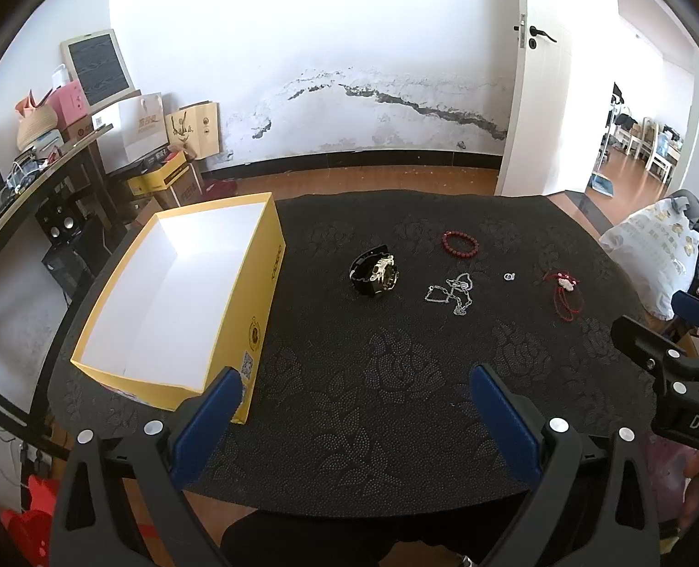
| farther one between the point at 403,480 and the point at 554,429 | the point at 403,480 |
| extra depth of the point at 417,115 over the point at 488,275 | 39 inches |
| the point at 409,241/the point at 186,330 closer to camera | the point at 186,330 |
| the point at 248,238 z distance from camera | 18 inches |
| spatial distance the point at 186,330 to the point at 554,429 | 17 inches |
| Euclidean distance the point at 417,115 to the point at 488,275 | 55 inches |
| the point at 409,241 / the point at 403,480 distance | 14 inches |
